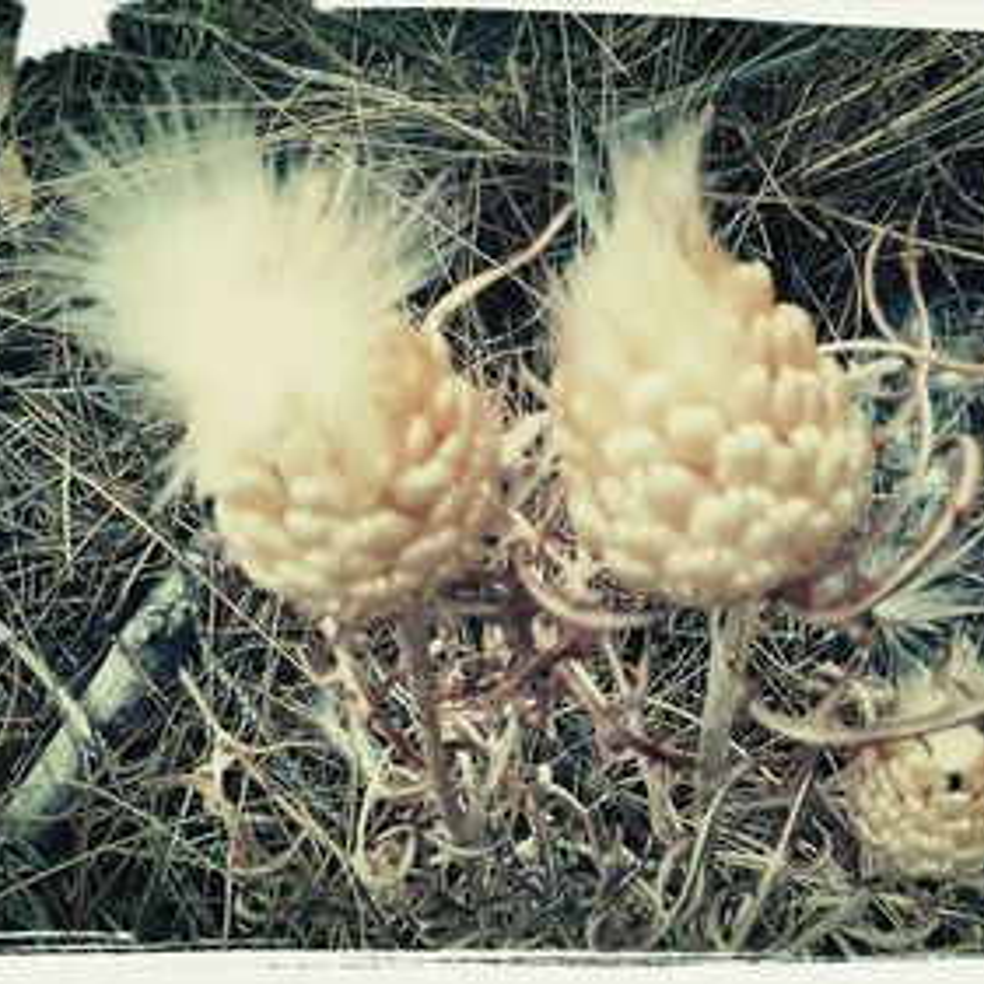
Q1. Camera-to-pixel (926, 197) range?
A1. 32.6 cm.

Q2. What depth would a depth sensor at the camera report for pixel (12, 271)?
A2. 31.9 cm.

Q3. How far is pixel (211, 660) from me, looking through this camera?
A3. 32.1 cm.

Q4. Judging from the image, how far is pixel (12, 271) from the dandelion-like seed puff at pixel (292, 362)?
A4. 4.1 cm.

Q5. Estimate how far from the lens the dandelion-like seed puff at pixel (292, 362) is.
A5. 29.7 cm.

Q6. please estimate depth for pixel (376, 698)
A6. 31.9 cm.

